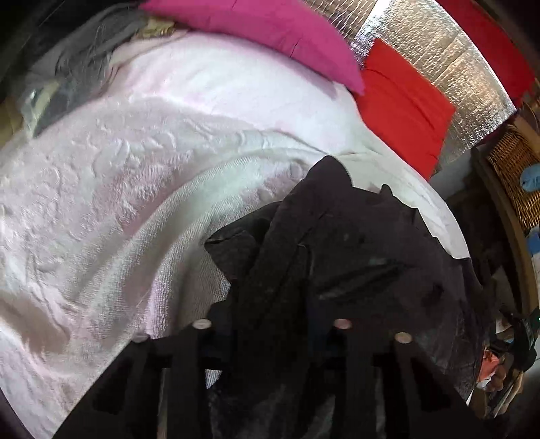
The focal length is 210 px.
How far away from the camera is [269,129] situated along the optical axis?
0.902ft

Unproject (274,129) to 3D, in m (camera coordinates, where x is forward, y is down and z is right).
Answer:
(0.278, -0.150, 0.009)

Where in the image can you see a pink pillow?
(270, 30)

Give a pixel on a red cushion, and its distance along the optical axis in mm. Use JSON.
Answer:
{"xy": [405, 104], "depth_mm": 440}

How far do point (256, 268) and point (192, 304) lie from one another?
0.06 meters

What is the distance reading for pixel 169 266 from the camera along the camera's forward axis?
0.434 feet

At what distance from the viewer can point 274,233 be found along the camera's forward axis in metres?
0.14

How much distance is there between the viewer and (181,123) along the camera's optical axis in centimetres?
22.1

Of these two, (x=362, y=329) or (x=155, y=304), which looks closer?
(x=362, y=329)

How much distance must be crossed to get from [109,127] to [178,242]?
0.648 feet

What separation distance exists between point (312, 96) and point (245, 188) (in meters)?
0.21

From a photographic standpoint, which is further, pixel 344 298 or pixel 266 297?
pixel 344 298

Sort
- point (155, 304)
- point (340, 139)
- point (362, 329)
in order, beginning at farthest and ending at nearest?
1. point (340, 139)
2. point (155, 304)
3. point (362, 329)

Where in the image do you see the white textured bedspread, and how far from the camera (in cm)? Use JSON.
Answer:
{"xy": [111, 188], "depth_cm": 14.6}

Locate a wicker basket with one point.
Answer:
(513, 168)

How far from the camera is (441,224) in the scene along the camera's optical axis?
1.298ft

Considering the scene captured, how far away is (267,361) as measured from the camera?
0.325ft

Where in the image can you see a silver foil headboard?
[449, 64]

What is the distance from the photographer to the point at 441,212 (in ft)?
1.47

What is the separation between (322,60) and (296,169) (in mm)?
179

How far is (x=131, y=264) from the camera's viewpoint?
0.12 metres

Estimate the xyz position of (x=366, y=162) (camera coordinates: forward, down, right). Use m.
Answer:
(0.334, -0.126, 0.177)
